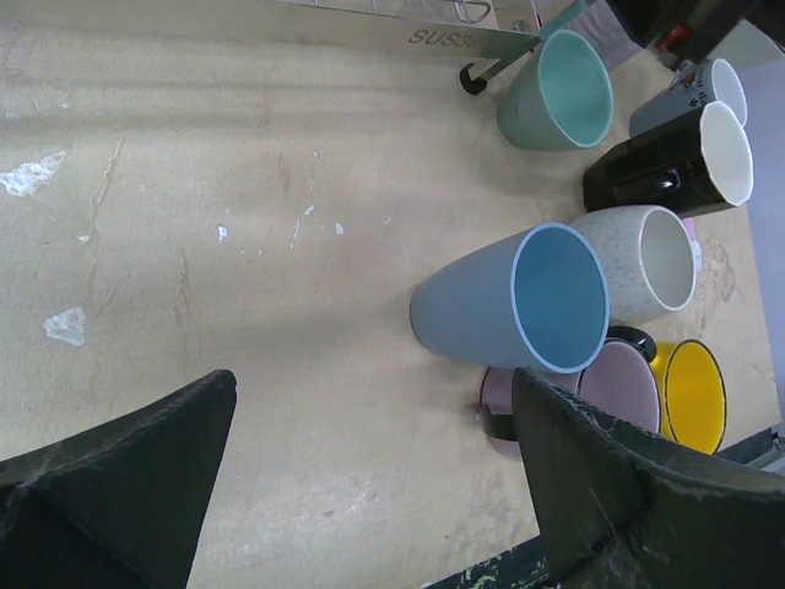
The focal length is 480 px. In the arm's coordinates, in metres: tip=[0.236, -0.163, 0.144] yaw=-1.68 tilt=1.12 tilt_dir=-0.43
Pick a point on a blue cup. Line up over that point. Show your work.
Blue cup: at (499, 315)
Going straight down, the gripper lands at: (248, 383)
Gap right in the picture ≈ 0.092 m
Gap up in the picture ≈ 0.032 m
Picture right, in the arm's axes = (cos(yaw), sin(yaw)) = (cos(-1.68), sin(-1.68)) = (-0.109, -0.994)
Picture up, in the arm's axes = (-sin(yaw), cos(yaw)) = (0.994, -0.109)
Move = gap right · picture right + gap up · picture up = 0.092 · (-0.109, -0.994) + 0.032 · (0.994, -0.109) = (0.022, -0.095) m
Goal = tip + move = (0.236, -0.163) + (0.022, -0.095) = (0.258, -0.258) m
Length of the move = √(0.022² + (-0.095)²) = 0.098 m
Lined up to begin with (within 0.02 m)? 0.098 ≥ 0.02, so no
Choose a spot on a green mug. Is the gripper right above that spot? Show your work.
Green mug: at (557, 88)
Going straight down, the gripper lands at: (248, 383)
Gap right in the picture ≈ 0.232 m
Gap up in the picture ≈ 0.245 m
Picture right, in the arm's axes = (cos(yaw), sin(yaw)) = (cos(-1.68), sin(-1.68)) = (-0.109, -0.994)
Picture up, in the arm's axes = (-sin(yaw), cos(yaw)) = (0.994, -0.109)
Move = gap right · picture right + gap up · picture up = 0.232 · (-0.109, -0.994) + 0.245 · (0.994, -0.109) = (0.218, -0.257) m
Goal = tip + move = (0.236, -0.163) + (0.218, -0.257) = (0.454, -0.420) m
Length of the move = √(0.218² + (-0.257)²) = 0.337 m
Lined up (within 0.02 m)? 0.337 ≥ 0.02, so no
